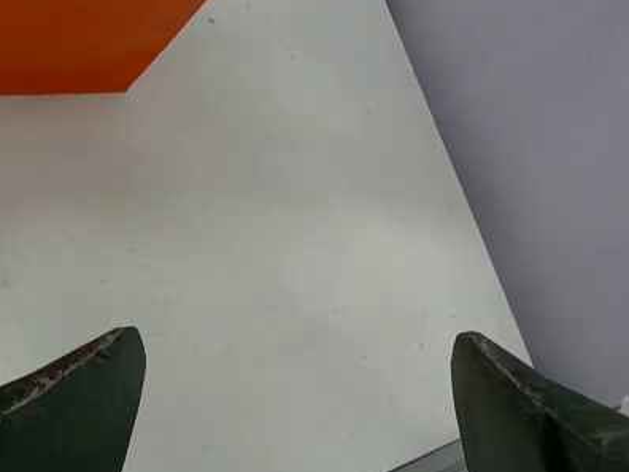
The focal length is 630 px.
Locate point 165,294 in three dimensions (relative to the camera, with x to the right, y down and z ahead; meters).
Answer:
(-0.113, 0.045, 0.475)

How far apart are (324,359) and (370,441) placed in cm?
8.5

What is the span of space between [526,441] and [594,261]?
2.648ft

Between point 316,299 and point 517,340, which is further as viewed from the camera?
point 517,340

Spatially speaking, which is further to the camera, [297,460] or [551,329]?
[551,329]

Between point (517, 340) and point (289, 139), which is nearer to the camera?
point (289, 139)

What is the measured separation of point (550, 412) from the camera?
91mm

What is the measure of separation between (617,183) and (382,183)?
31.6 centimetres

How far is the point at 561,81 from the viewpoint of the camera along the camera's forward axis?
855 mm

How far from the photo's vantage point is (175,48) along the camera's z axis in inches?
23.72

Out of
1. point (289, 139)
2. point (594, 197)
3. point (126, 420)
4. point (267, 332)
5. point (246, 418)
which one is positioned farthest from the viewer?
point (594, 197)

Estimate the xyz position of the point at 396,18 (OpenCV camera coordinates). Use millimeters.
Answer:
(134, -354, 1038)

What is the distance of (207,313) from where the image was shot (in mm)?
493

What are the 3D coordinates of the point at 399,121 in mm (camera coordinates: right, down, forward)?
(114, -153, 850)

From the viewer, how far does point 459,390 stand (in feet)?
0.452

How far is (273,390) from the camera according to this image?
506 mm

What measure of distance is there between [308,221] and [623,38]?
496mm

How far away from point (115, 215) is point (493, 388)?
1.343 feet

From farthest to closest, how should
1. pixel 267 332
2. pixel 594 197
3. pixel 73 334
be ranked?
pixel 594 197, pixel 267 332, pixel 73 334

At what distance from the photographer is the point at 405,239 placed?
739 mm

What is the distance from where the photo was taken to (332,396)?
21.58 inches

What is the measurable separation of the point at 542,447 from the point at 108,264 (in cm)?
40.9

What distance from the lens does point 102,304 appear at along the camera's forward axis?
0.435 metres
